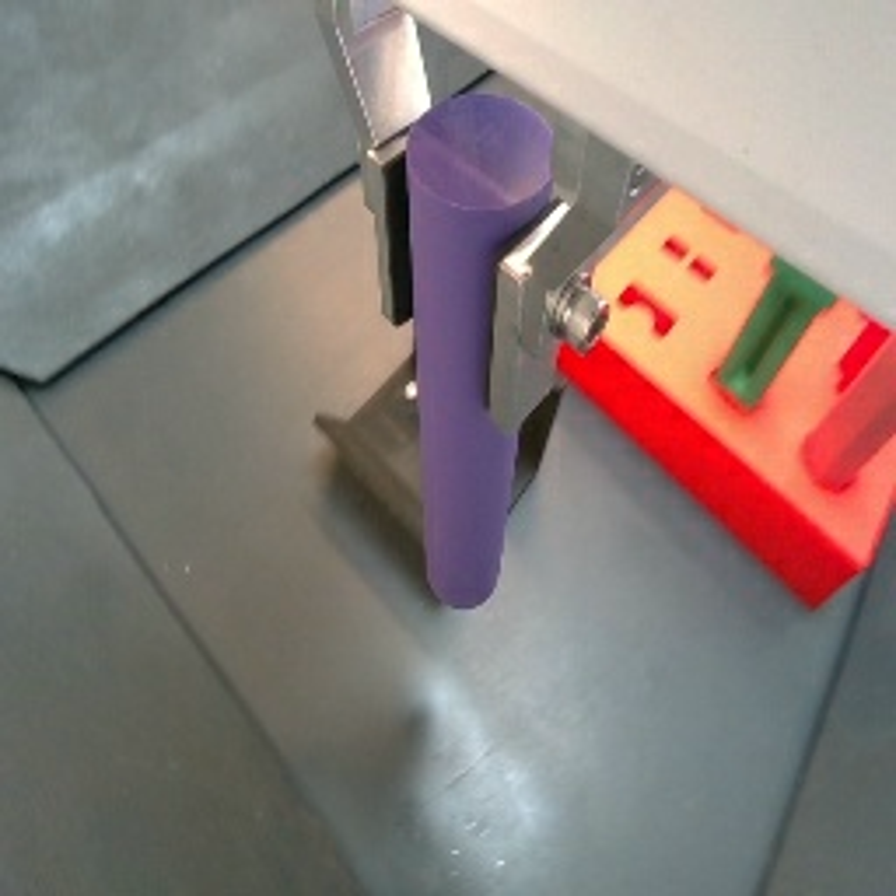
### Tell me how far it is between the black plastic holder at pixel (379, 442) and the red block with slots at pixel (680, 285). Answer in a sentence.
My estimate is 25.2 cm.

